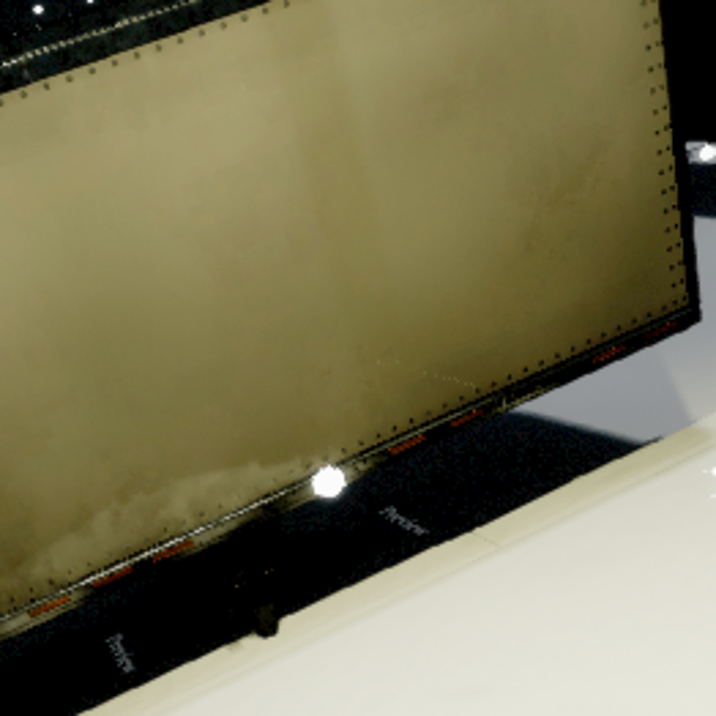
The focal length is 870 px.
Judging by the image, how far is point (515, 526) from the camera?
6.27 m

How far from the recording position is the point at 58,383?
14.8 ft

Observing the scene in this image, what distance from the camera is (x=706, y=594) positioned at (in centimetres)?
514

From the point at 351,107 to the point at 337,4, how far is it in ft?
1.65

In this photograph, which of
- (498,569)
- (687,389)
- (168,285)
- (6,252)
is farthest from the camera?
(687,389)

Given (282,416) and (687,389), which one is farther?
(687,389)

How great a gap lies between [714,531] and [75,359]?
155 inches

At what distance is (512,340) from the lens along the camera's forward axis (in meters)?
5.87

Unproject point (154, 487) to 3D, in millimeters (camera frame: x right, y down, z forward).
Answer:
(-1159, 734, 4832)

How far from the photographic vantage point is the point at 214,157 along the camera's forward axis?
4786 mm

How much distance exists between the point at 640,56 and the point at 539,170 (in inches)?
35.0

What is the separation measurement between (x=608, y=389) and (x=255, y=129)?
5236mm

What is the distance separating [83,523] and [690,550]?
141 inches

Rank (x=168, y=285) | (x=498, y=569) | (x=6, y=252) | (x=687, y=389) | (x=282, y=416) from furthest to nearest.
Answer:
(x=687, y=389) > (x=498, y=569) > (x=282, y=416) > (x=168, y=285) > (x=6, y=252)

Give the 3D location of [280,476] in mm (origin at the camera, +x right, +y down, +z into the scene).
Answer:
(-475, 716, 5214)

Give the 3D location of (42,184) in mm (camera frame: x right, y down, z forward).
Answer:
(-1586, -865, 4358)

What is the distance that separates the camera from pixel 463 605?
549 cm

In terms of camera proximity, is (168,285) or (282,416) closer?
(168,285)

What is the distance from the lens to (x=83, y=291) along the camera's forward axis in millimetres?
4512

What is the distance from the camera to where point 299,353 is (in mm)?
5172

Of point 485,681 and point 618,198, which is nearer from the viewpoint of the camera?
point 485,681

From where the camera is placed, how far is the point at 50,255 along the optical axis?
4412 millimetres

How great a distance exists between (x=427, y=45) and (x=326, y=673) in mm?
3571
